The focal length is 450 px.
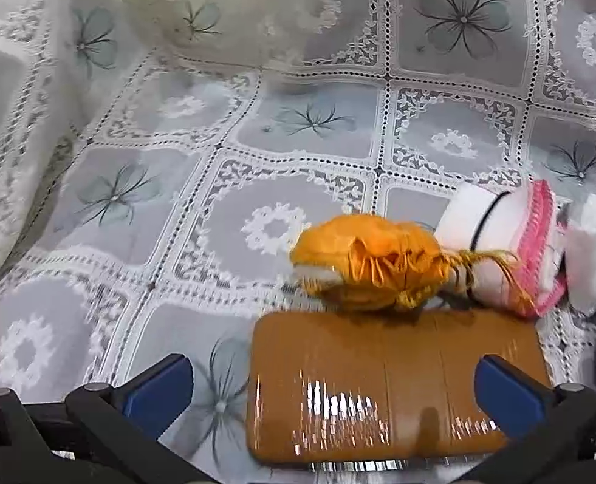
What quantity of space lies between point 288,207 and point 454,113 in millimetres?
181

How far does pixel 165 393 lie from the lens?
0.12m

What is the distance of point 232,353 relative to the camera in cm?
22.7

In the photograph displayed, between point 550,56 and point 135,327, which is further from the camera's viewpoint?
point 550,56

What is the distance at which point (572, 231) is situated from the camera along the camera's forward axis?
22.2 centimetres

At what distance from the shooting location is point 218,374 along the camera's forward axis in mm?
219

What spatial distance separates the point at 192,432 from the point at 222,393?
0.083 ft

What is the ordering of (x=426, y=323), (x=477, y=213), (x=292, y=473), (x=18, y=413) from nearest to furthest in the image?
(x=18, y=413), (x=292, y=473), (x=426, y=323), (x=477, y=213)

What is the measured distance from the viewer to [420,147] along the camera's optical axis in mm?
361

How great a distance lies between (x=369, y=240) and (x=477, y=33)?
225 millimetres

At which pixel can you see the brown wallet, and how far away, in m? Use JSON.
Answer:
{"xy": [393, 393], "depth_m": 0.196}

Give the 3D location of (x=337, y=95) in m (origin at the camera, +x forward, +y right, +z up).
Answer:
(0.400, 0.035, 0.135)

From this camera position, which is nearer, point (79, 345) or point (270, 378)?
point (270, 378)

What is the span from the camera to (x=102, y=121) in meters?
0.37

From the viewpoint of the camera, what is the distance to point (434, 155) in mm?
355

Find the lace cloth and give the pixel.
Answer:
[272, 144]

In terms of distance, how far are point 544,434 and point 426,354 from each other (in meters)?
0.14

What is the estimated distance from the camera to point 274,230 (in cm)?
29.6

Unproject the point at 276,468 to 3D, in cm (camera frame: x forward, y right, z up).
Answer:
(18.7, -1.1, -10.2)
